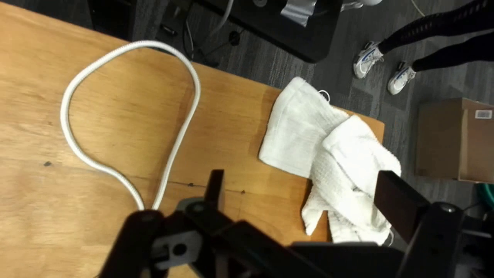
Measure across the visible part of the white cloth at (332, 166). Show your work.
Physical span: about 15.9 cm
Endpoints: (301, 213), (363, 121)
Span in the image = sqrt((363 - 301)^2 + (213 - 121)^2) = 111 px
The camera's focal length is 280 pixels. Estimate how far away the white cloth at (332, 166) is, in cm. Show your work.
Distance = focal length * physical span / span in the image = 280 * 15.9 / 111 = 40.1 cm
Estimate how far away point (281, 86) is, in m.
1.469
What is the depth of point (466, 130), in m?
1.753
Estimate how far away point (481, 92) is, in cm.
222.3
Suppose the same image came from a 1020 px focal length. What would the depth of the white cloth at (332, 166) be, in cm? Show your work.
Distance = focal length * physical span / span in the image = 1020 * 15.9 / 111 = 146.1 cm
